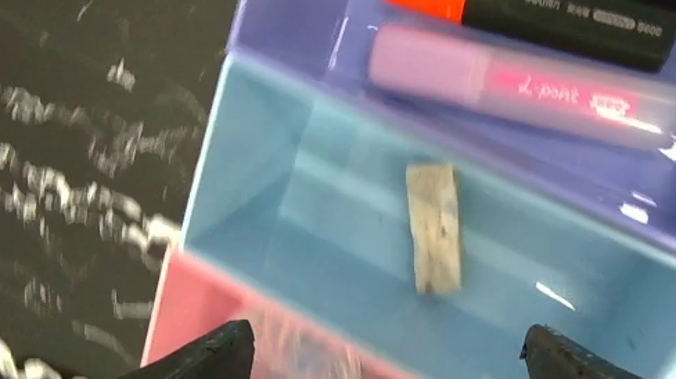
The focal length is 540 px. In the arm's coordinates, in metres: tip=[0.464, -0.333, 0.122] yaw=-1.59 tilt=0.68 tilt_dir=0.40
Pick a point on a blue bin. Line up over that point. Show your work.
Blue bin: pixel (298, 210)
Going straight down, the gripper lands at: (454, 262)
Gap right in the picture ≈ -0.076 m
Gap up in the picture ≈ 0.017 m
Picture right, in the arm's axes = (cos(yaw), sin(yaw)) = (cos(-1.59), sin(-1.59)) = (-0.019, -1.000)
Picture up, in the arm's axes = (-sin(yaw), cos(yaw)) = (1.000, -0.019)
Move = gap right × picture right + gap up × picture up = -0.076 × (-0.019, -1.000) + 0.017 × (1.000, -0.019) = (0.018, 0.076) m
Target = tip + move = (0.464, -0.333) + (0.018, 0.076) = (0.482, -0.257) m
Distance to move = √(0.018² + 0.076²) = 0.078 m
Lined up already (within 0.02 m)? 0.078 ≥ 0.02, so no
